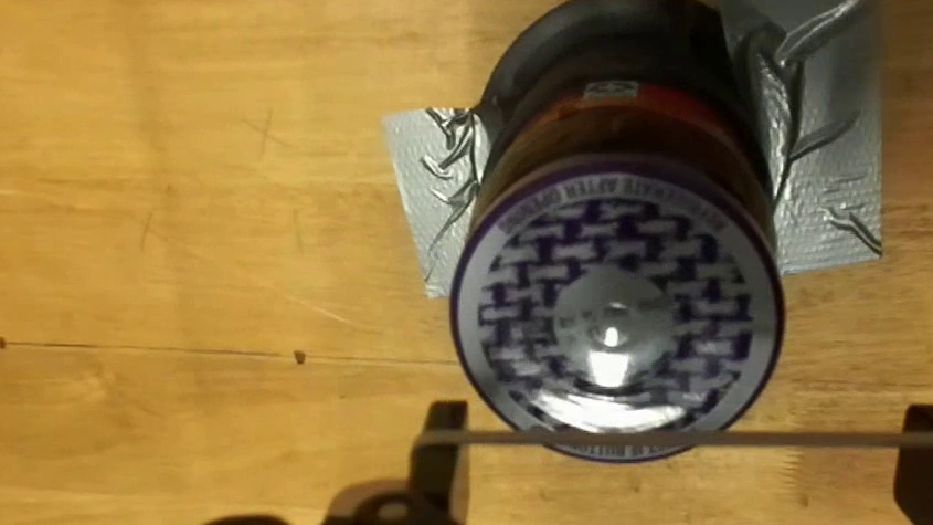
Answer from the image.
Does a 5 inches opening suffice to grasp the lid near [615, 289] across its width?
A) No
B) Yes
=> B)
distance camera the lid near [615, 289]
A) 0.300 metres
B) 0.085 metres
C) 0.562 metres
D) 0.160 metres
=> D)
